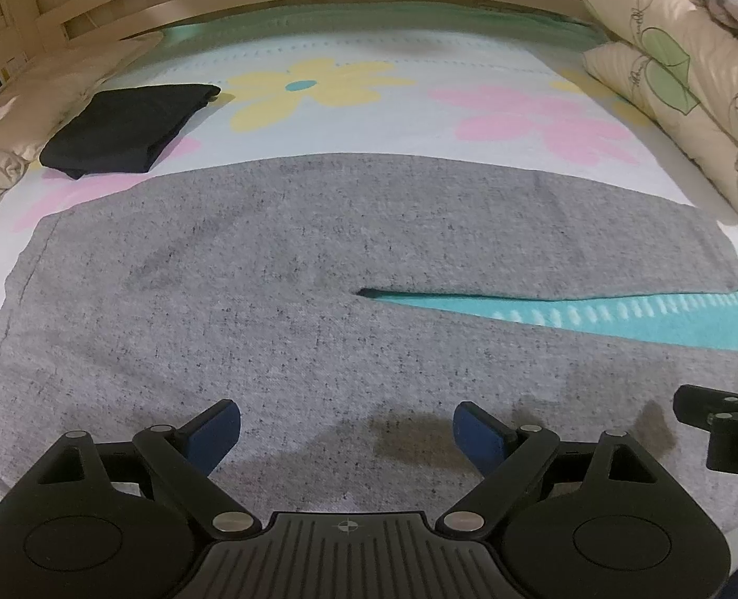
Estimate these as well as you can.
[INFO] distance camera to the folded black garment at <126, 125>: 42.7 centimeters
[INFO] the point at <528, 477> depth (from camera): 7.4 centimeters
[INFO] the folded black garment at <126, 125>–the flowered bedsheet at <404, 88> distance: 39.2 centimeters
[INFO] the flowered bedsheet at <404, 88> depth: 49.1 centimeters
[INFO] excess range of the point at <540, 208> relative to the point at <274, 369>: 10.5 centimeters
